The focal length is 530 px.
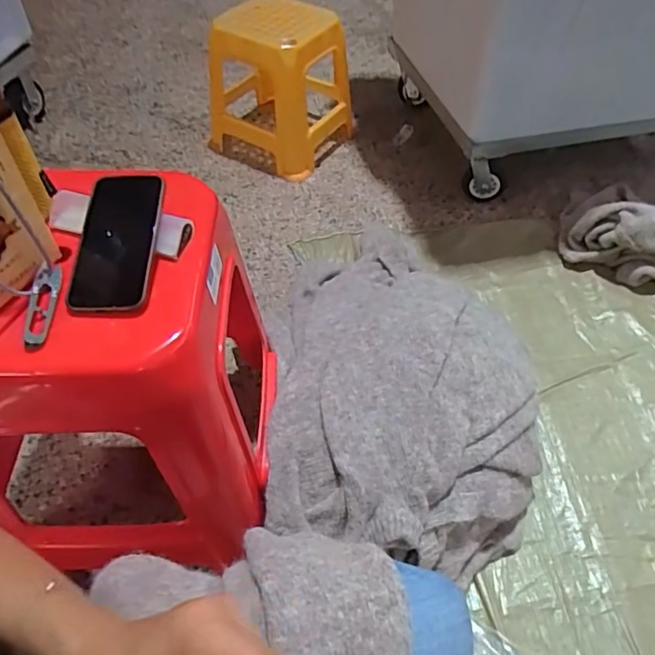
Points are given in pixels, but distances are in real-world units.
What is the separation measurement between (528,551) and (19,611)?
763 millimetres

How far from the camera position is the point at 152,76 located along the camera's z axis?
1582mm

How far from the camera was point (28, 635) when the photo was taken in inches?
11.41

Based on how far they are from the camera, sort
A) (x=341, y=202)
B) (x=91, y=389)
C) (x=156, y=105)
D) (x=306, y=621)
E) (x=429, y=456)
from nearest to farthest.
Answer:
(x=306, y=621) → (x=91, y=389) → (x=429, y=456) → (x=341, y=202) → (x=156, y=105)

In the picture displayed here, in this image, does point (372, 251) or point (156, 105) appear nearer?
point (372, 251)

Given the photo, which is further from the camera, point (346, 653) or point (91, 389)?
point (91, 389)

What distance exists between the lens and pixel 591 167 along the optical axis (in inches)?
53.10

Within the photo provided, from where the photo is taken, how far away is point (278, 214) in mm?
1332

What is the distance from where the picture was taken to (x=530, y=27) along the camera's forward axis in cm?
105.0

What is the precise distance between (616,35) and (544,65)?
142mm

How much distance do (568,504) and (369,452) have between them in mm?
394

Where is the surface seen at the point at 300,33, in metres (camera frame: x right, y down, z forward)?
(-0.060, -0.685, 1.280)

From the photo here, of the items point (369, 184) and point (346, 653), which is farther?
point (369, 184)

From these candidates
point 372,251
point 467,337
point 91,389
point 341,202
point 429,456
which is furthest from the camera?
point 341,202

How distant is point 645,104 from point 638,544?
3.270 ft

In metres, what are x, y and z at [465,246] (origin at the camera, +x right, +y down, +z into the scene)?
(0.324, -0.190, 1.238)

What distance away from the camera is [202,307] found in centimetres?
55.9

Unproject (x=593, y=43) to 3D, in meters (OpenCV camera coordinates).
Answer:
(0.549, -0.584, 1.093)

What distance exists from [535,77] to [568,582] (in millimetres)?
1027

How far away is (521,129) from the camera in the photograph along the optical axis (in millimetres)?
1316

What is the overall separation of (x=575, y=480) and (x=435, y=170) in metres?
0.805

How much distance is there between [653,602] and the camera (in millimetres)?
780

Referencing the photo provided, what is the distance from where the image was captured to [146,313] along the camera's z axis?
52.2 cm
